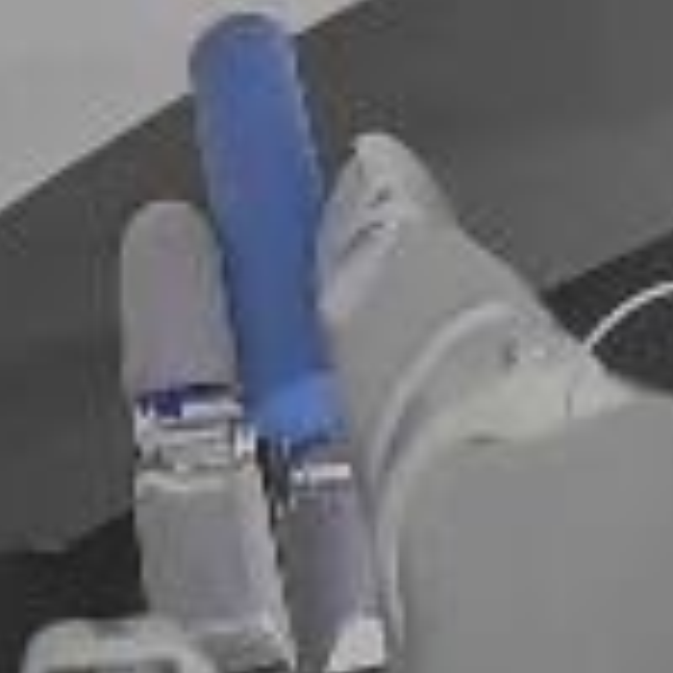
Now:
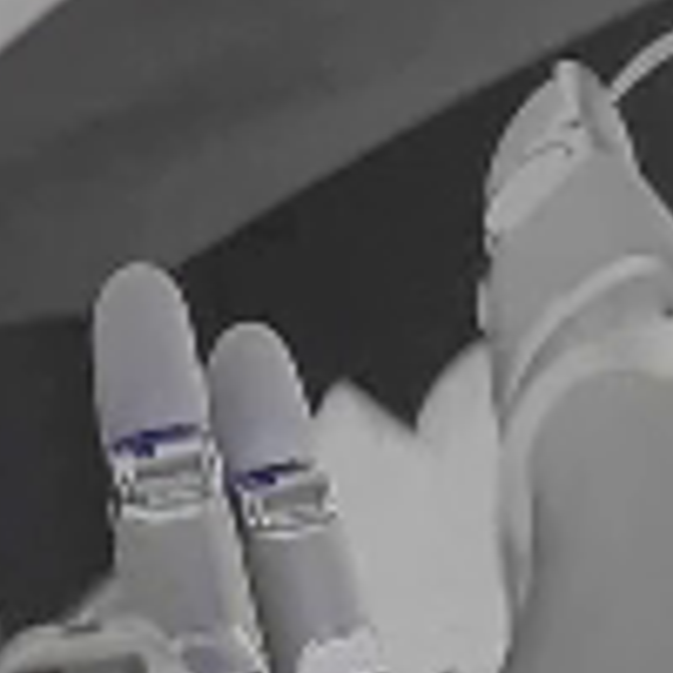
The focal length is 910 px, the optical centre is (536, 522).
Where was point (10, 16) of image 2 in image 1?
out of view
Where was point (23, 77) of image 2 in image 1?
out of view
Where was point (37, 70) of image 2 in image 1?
out of view
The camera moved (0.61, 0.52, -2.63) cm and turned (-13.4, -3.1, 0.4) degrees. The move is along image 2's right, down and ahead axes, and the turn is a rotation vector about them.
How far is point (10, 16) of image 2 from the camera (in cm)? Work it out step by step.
In image 1: out of view, so can't triangulate
Depth by eye ≈ 23.3 cm
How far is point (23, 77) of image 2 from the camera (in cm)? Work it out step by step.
In image 1: out of view, so can't triangulate
Depth by eye ≈ 28.2 cm
